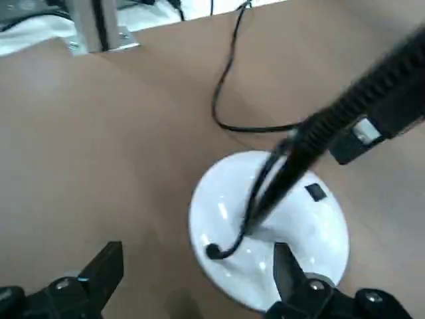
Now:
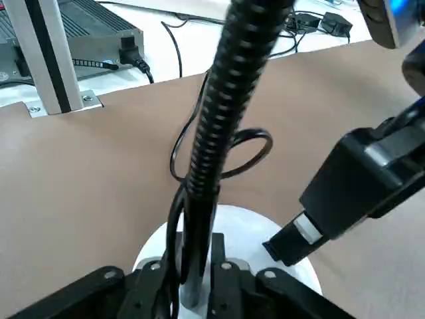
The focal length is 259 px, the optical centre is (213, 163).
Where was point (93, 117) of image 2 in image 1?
[132, 57]
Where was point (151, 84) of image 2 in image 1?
[183, 21]
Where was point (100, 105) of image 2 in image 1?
[137, 44]
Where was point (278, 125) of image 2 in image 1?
[313, 74]
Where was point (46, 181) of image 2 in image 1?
[99, 122]
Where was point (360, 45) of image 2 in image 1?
out of view
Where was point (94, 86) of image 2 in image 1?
[124, 20]
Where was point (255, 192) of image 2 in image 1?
hidden
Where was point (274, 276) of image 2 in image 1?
on the gripper
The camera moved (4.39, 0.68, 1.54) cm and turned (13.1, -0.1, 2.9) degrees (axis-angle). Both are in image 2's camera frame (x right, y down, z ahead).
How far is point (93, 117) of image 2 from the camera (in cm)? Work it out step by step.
Match in image 1: (132, 57)
Lens distortion: small
With the camera's turn undone = (132, 57) rotated by (-13.1, 0.1, -2.9) degrees = (134, 125)
Disparity in x = 134 - 93 = 41 px
Pixels from centre = 134 - 213 = -79 px
Depth = (focal length * move right - pixels from centre * move ahead) / disparity = (259 * 4.39 - (-79) * 1.54) / 41 = (1137.01 - (-121.66)) / 41 = 1258.67 / 41 = 30.7 cm
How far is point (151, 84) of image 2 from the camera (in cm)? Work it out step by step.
Match in image 1: (183, 21)
Lens distortion: small
With the camera's turn undone = (183, 21) rotated by (-13.1, 0.1, -2.9) degrees = (181, 92)
Disparity in x = 181 - 151 = 30 px
Pixels from centre = 181 - 213 = -32 px
Depth = (focal length * move right - pixels from centre * move ahead) / disparity = (259 * 4.39 - (-32) * 1.54) / 30 = (1137.01 - (-49.28)) / 30 = 1186.29 / 30 = 39.5 cm
